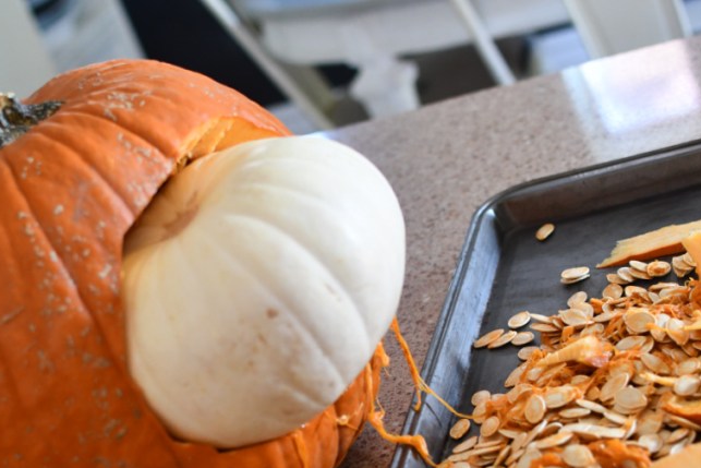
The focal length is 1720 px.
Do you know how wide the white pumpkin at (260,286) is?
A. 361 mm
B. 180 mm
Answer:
B
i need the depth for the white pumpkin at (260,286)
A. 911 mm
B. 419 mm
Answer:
A
